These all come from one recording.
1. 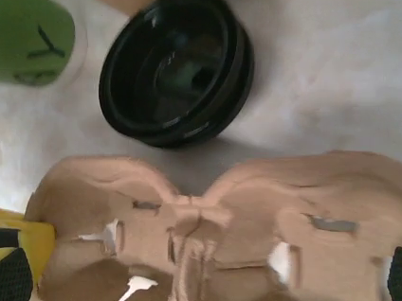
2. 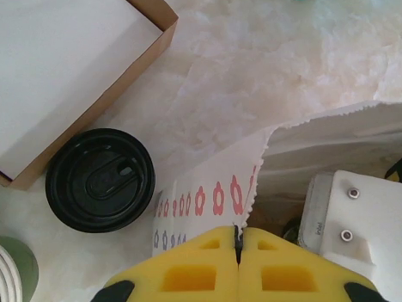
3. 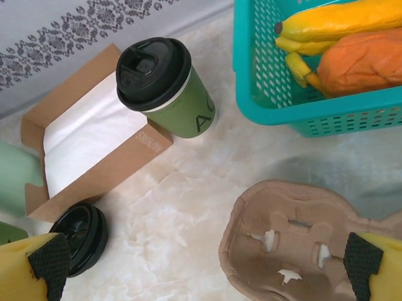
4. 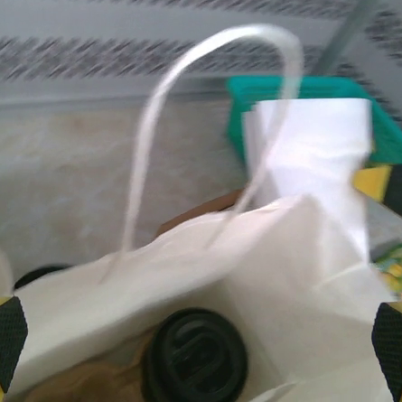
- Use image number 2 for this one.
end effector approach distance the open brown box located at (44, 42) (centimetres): 25.0
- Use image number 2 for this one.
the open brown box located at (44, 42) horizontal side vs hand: left
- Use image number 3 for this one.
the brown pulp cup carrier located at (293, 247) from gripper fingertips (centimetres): 19.9
